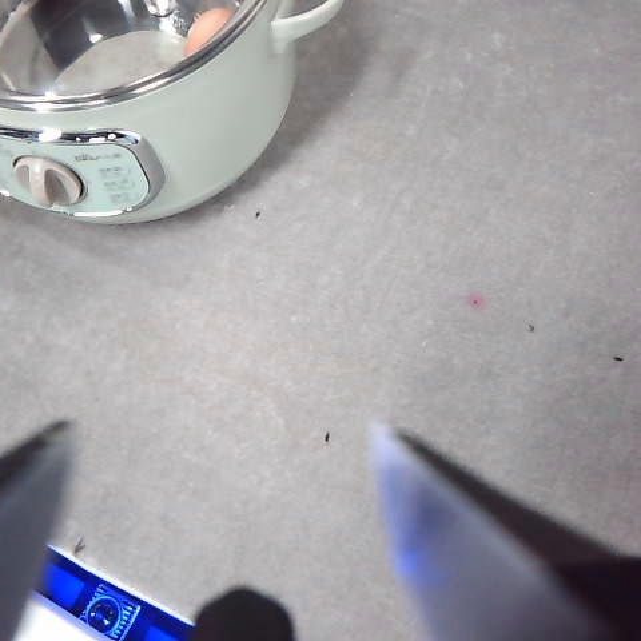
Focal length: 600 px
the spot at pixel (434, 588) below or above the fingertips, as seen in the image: Below
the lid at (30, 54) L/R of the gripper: Left
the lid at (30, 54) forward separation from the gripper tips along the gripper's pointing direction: 14.6 in
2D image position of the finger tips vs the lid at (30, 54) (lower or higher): Lower
